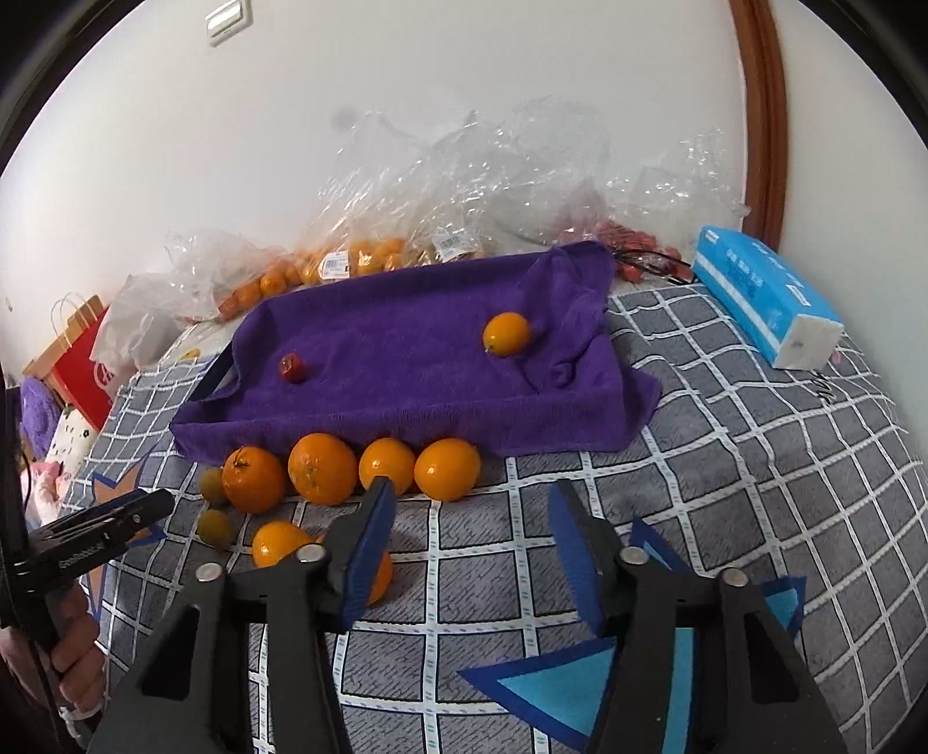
As a shutter curtain closes across the frame starting from the right, which is hidden last, the small red fruit at (292,367) or the small orange at (506,334)?
the small red fruit
If a marble started at the blue tissue pack and rolled straight toward the left edge of the photo, would it cross the photo's centre line?
yes
In standard pixel coordinates, does the small red fruit at (292,367) have a smaller x-coordinate than the small orange at (506,334)?
yes
If the blue tissue pack were knocked straight sideways toward the farther of the photo's left and right edges, which edge would it head for, left or right?
left
